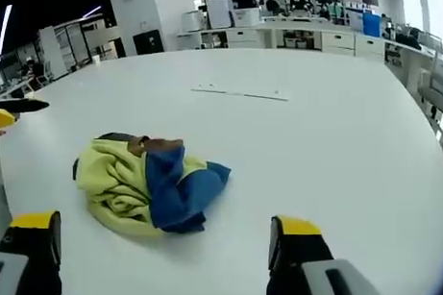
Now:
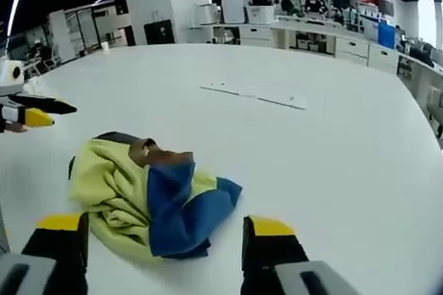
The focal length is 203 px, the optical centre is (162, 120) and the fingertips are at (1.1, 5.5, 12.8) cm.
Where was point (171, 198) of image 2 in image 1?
[166, 176]
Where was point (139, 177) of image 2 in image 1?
[138, 164]
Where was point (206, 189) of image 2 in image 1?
[197, 169]
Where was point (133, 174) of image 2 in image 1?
[132, 162]
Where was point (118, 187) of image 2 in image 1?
[120, 176]
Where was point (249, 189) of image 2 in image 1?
[238, 171]
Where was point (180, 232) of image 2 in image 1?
[177, 206]
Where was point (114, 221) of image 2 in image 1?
[119, 205]
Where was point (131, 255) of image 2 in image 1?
[135, 235]
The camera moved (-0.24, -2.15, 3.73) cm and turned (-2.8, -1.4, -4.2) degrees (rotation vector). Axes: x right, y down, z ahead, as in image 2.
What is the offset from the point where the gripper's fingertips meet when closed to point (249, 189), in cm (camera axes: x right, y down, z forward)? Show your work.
Match in image 1: (238, 171)
Lens distortion: too large to triangulate
Depth by eye ≈ 24.0 cm
Right of the camera ≈ 11.5 cm
Down from the camera ≈ 9.1 cm
From the fingertips = (right, down, depth) - fingertips = (11.5, 9.1, 24.0) - (1.1, 5.5, 12.8) = (10.4, 3.6, 11.2) cm
Is that point where the fingertips would close? no
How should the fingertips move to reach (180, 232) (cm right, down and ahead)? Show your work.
Match in image 1: (177, 206)
Lens distortion: too large to triangulate
Depth by eye ≈ 15.3 cm
Right of the camera ≈ 1.5 cm
Down from the camera ≈ 9.4 cm
From the fingertips = (right, down, depth) - fingertips = (1.5, 9.4, 15.3) - (1.1, 5.5, 12.8) = (0.4, 3.9, 2.5) cm
Is that point where the fingertips would close? no
